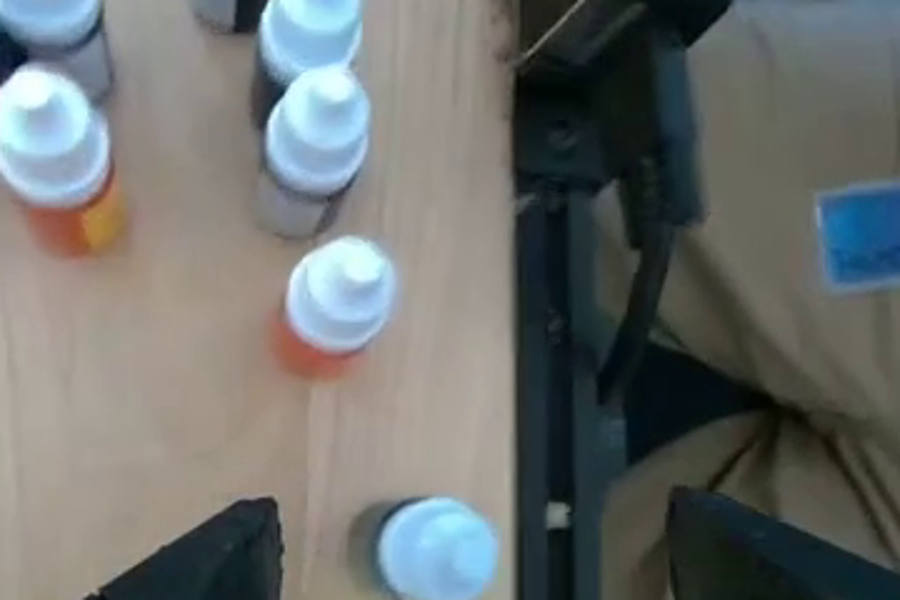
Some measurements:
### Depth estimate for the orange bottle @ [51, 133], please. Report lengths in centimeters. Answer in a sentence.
Relative to the camera, the orange bottle @ [51, 133] sits at a depth of 12.0 centimetres.

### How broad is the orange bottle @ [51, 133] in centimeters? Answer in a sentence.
The real width of the orange bottle @ [51, 133] is roughly 1.8 centimetres.

